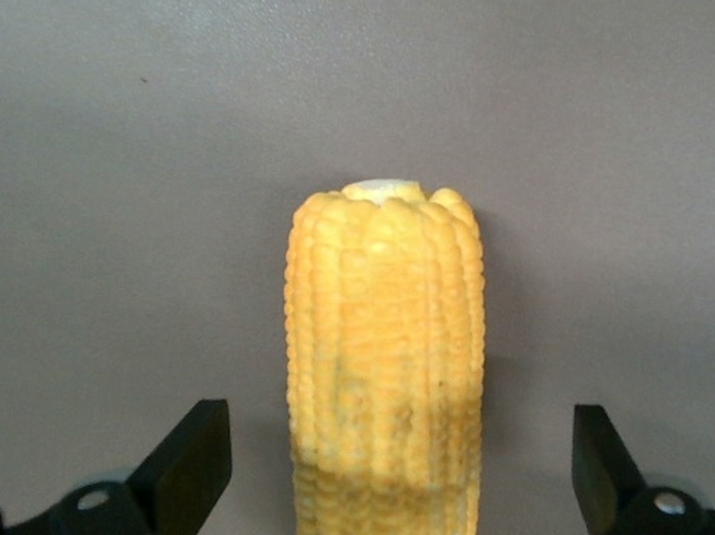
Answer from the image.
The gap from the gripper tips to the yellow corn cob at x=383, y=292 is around 5.0 centimetres.
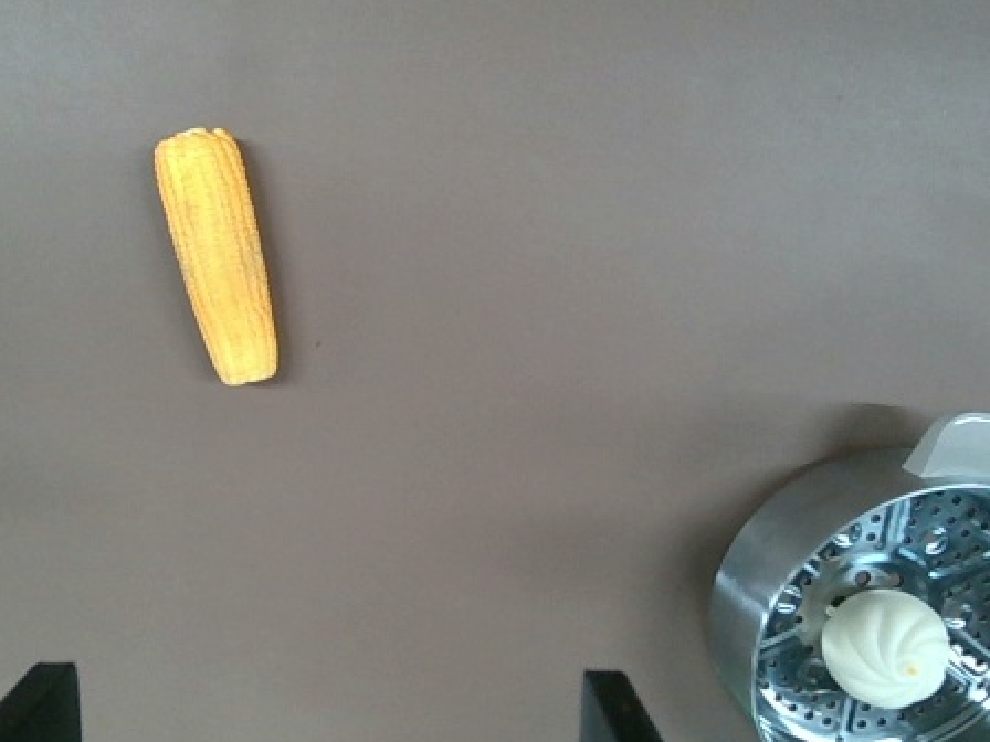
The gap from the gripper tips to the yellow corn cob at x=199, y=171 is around 38.7 centimetres.
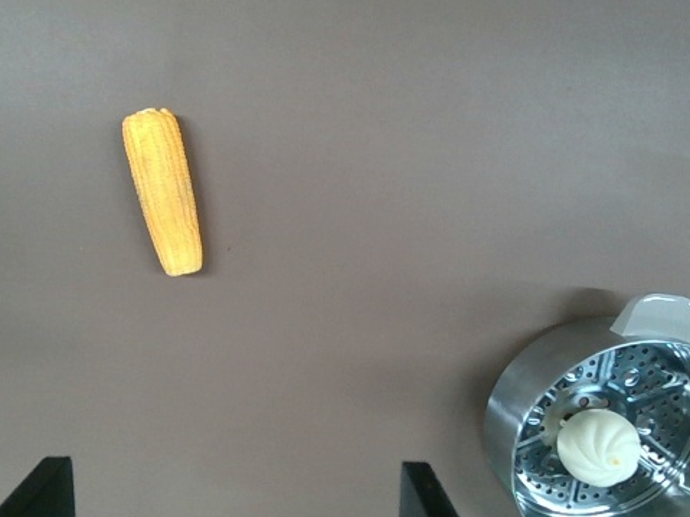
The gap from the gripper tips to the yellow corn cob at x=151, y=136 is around 38.7 centimetres.
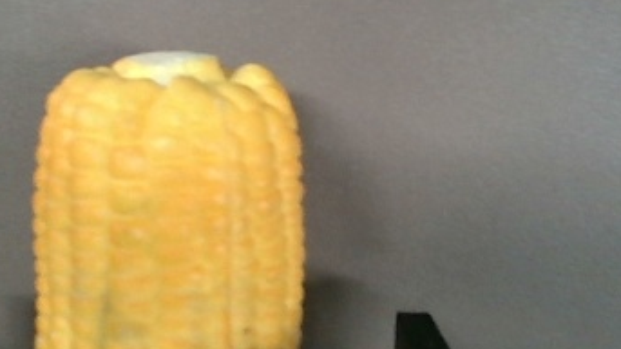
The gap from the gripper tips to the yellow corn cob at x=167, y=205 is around 6.0 centimetres.
